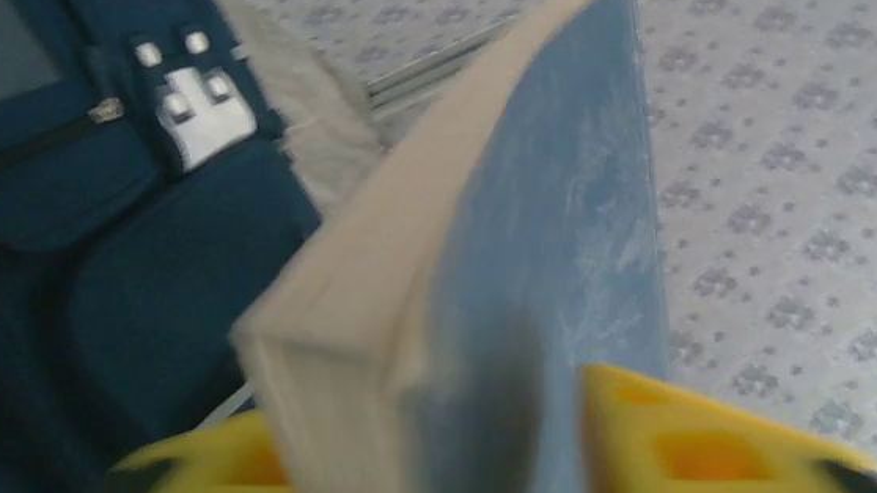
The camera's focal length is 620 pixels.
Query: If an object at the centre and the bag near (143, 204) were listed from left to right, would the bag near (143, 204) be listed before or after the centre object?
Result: Before.
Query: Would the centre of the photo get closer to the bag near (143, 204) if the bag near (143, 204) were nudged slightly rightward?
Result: Yes.
